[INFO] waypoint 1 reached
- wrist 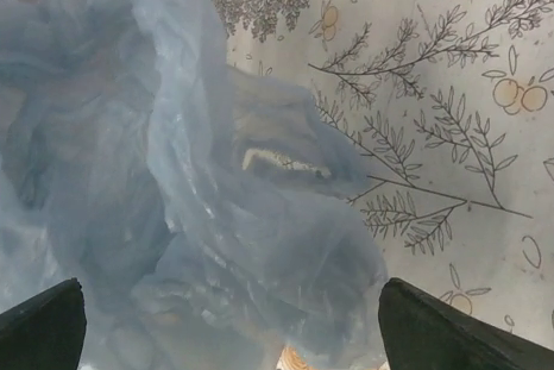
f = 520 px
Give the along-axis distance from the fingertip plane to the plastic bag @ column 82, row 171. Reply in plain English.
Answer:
1.9 inches from the fingertips.
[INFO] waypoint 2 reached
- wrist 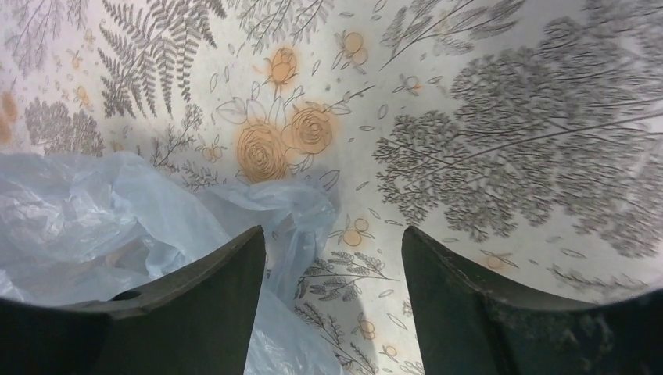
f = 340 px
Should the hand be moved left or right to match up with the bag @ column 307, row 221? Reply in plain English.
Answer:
That's left.
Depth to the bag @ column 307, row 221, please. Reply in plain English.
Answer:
It's 8.0 inches away.
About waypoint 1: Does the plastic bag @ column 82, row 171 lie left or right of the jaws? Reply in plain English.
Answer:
From what I can see, left.
